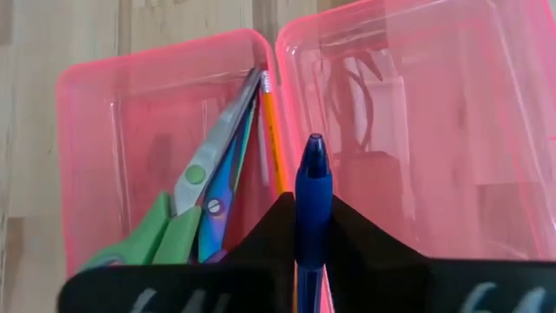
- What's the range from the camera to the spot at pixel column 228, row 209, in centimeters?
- 14.9 centimeters.
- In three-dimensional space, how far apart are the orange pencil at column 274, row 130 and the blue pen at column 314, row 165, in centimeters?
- 9.6 centimeters.
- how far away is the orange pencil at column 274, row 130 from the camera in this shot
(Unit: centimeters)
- 17.3 centimeters.
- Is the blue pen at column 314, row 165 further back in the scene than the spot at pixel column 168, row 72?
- No.
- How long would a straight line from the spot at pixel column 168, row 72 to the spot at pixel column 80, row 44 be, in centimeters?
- 7.1 centimeters.
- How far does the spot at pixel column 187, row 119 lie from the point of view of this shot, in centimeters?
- 18.5 centimeters.
